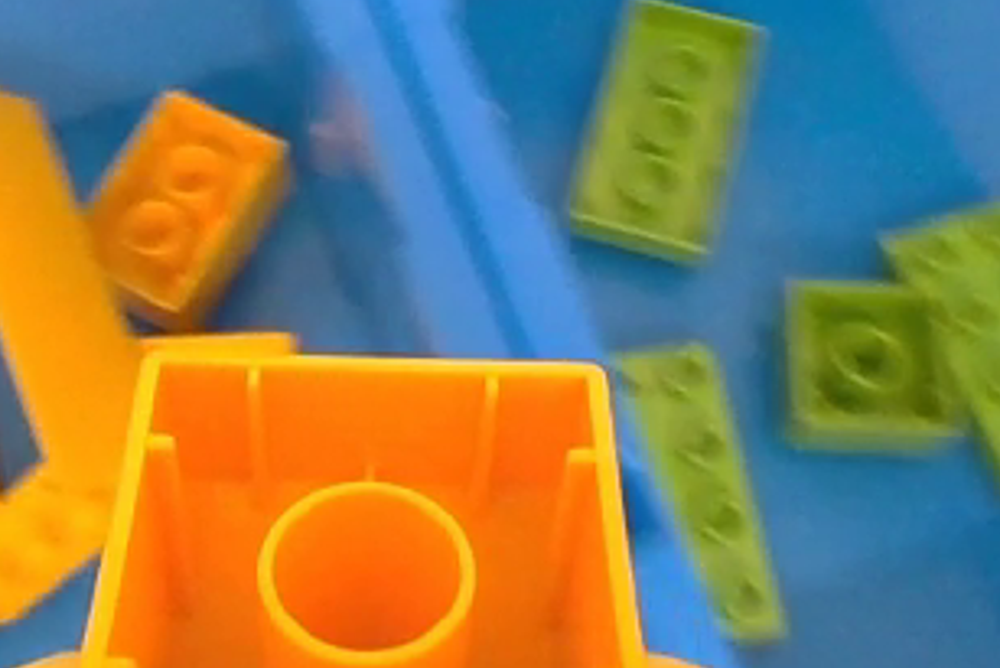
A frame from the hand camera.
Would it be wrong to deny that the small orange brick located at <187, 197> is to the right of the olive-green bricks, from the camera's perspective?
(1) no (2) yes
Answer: (1) no
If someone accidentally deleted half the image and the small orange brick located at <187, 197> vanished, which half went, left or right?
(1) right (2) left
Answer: (2) left
